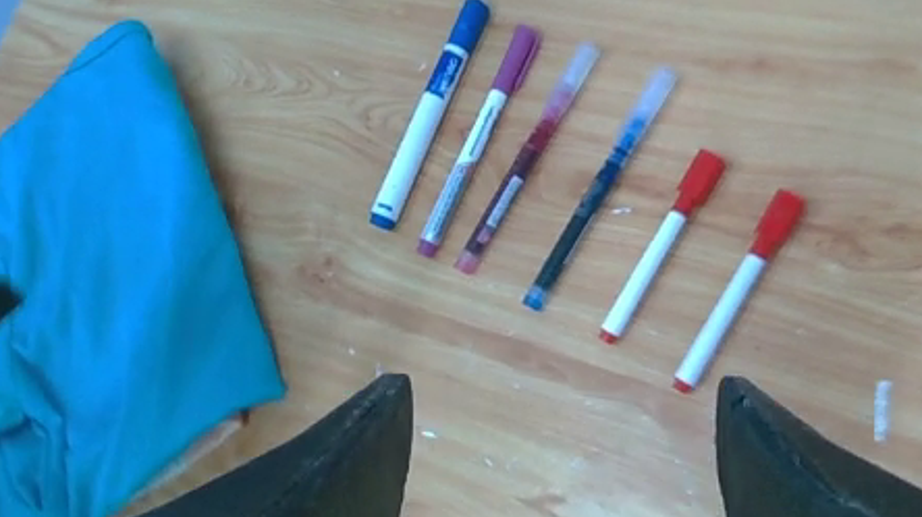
The gap between the jaw tips and the blue pen @ <651, 102> is about 29 cm.
Relative to the gripper, the red pen cap @ <707, 167> is on the right.
